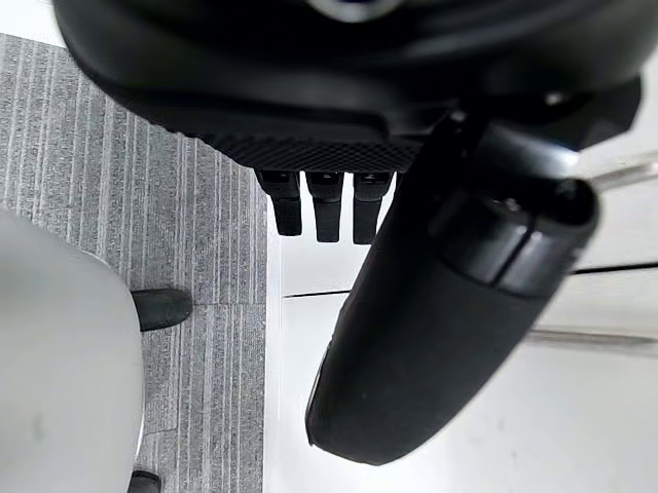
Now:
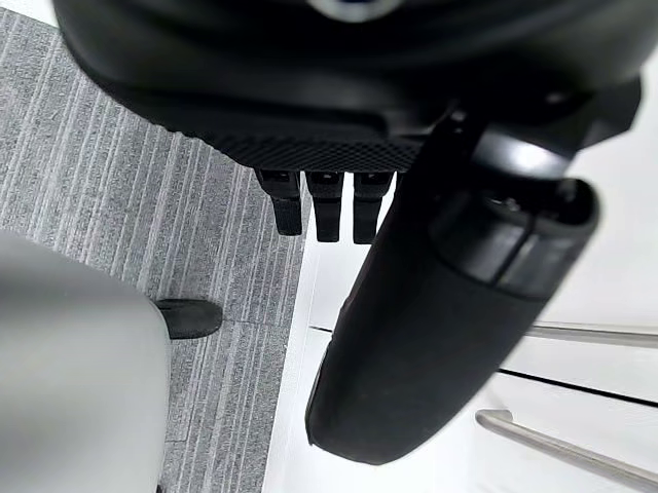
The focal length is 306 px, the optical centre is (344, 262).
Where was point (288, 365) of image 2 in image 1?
[269, 339]
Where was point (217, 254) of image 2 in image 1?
[175, 239]
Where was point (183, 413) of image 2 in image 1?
[169, 402]
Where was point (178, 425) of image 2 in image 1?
[166, 415]
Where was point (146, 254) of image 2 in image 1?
[98, 248]
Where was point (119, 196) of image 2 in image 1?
[58, 192]
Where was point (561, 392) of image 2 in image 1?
hidden
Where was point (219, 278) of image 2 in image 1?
[182, 264]
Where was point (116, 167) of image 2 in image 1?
[49, 163]
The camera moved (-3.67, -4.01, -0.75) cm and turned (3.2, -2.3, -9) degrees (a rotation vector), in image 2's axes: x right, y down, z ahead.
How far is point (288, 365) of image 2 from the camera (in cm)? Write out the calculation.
Match in image 1: (269, 339)
Lens distortion: small
Corrected for the turn = (269, 339) rotated by (-3.2, 2.3, 9) degrees = (268, 345)
Disparity in x = 268 - 288 = -20 px
Pixels from centre = 268 - 344 = -76 px
Depth = (focal length * move right - pixels from centre * move ahead) / disparity = (306 * (-3.67) - (-76) * (-0.75)) / (-20) = (-1123.02 - 57) / (-20) = -1180.02 / (-20) = 59.0 cm
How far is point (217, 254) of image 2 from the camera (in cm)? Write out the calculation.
Match in image 1: (175, 239)
Lens distortion: small
Corrected for the turn = (175, 239) rotated by (-3.2, 2.3, 9) degrees = (196, 232)
Disparity in y = 232 - 254 = -22 px
Pixels from centre = 232 - 262 = -30 px
Depth = (focal length * move down - pixels from centre * move ahead) / disparity = (306 * (-4.01) - (-30) * (-0.75)) / (-22) = (-1227.06 - 22.5) / (-22) = -1249.56 / (-22) = 56.8 cm
